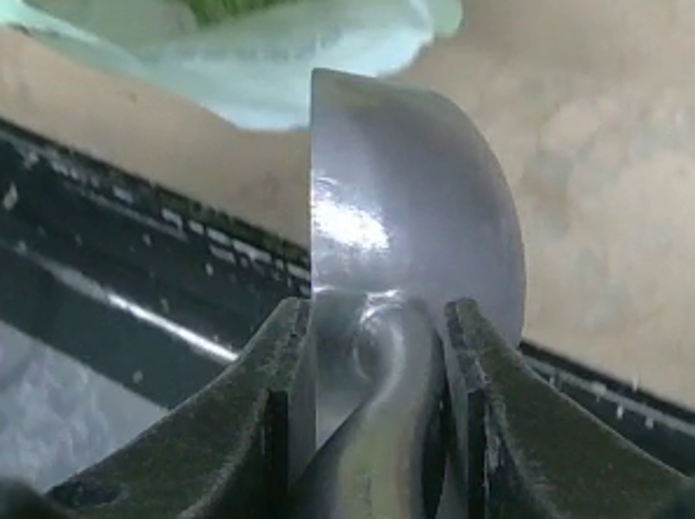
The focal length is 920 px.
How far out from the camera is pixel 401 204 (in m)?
0.15

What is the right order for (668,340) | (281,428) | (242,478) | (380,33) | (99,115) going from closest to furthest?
(242,478) → (281,428) → (380,33) → (668,340) → (99,115)

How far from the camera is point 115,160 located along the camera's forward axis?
57.9cm

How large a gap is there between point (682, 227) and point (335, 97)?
329 millimetres

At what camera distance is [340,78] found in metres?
0.18

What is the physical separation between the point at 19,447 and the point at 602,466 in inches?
22.84

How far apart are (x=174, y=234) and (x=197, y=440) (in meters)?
0.48

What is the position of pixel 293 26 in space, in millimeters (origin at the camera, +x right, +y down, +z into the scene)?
(-24, -104, 409)

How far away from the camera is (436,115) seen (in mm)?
173

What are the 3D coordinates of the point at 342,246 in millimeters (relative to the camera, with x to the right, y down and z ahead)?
(-1, -2, 151)

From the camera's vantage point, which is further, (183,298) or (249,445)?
(183,298)

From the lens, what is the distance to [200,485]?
8.0 centimetres

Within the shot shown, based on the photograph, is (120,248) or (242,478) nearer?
(242,478)

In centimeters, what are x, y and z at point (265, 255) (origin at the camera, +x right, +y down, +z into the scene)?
(-4.7, -0.2, 53.7)

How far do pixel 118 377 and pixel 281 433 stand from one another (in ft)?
1.61

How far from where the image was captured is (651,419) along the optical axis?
0.46 metres

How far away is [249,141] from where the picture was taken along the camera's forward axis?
0.54 m

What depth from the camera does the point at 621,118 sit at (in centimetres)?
46.0

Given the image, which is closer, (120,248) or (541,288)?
(541,288)

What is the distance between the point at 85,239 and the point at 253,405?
0.51 metres

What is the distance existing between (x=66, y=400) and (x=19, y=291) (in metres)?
0.08

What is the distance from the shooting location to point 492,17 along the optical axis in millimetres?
483

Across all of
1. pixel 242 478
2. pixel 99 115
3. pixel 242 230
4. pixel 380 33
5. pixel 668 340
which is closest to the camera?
pixel 242 478
